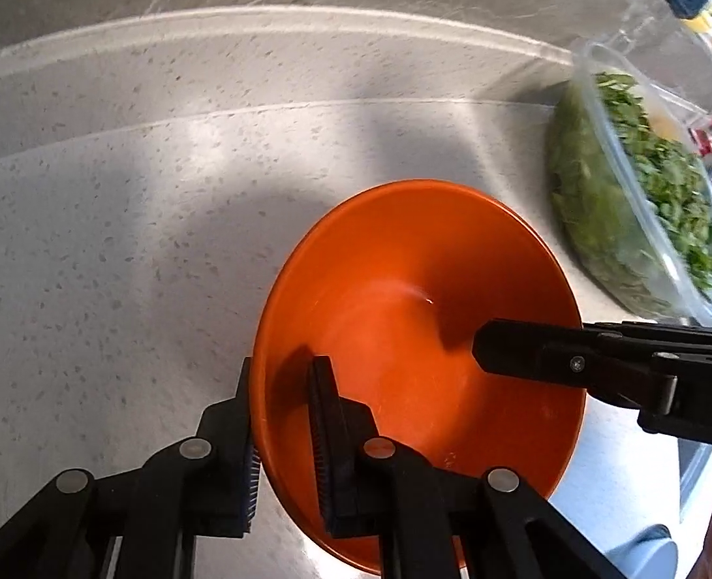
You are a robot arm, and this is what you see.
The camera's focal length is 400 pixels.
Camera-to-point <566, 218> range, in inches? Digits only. 10.8
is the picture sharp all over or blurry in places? it's fairly clear in the middle but looks softer toward the edges.
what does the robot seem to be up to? gripping or moving a bowl
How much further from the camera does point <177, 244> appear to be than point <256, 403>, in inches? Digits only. 3.5
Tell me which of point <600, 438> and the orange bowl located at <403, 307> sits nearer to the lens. orange bowl located at <403, 307>
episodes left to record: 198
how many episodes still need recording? there are 198 episodes left to record.
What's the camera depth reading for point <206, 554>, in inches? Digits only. 5.7
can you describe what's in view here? black gripper jaws are holding the rim of an orange bowl over a pale speckled surface, and another black gripper-like part reaches in from the right. a clear plastic container of chopped leafy greens sits at the upper right.
